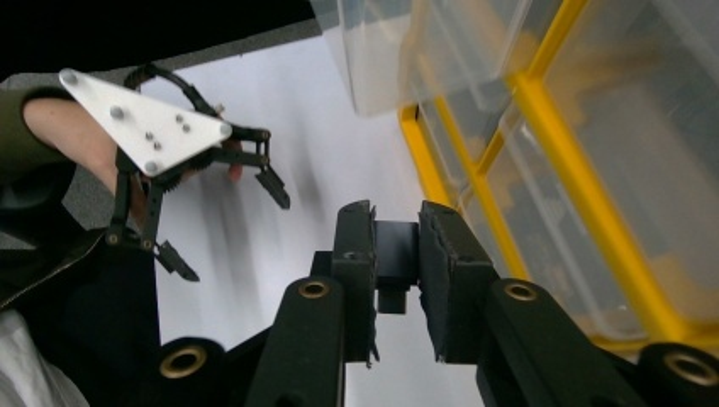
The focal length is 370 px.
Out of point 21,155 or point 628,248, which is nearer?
point 628,248

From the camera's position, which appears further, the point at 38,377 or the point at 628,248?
the point at 38,377

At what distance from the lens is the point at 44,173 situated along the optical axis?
0.372 m

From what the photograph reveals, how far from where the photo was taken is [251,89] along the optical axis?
0.447m

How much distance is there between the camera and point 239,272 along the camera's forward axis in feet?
1.190

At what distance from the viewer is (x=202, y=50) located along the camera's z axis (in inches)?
41.25

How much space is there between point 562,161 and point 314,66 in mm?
369

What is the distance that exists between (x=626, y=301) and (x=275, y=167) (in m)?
0.338

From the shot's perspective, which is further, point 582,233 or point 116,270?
point 116,270

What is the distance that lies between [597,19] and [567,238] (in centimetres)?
8.8

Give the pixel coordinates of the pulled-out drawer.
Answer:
(407,51)

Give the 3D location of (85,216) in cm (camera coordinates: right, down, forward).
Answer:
(-74.4, 3.5, 99.6)

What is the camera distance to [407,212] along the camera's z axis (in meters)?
0.382

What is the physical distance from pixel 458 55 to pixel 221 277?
0.304 m

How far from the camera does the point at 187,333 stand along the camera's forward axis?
341 mm

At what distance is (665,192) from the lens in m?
0.126

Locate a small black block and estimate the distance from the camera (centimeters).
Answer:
[395, 255], 9.2 centimeters

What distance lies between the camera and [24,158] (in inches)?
12.53

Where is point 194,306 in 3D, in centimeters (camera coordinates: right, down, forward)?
(-15.7, 9.8, 35.0)
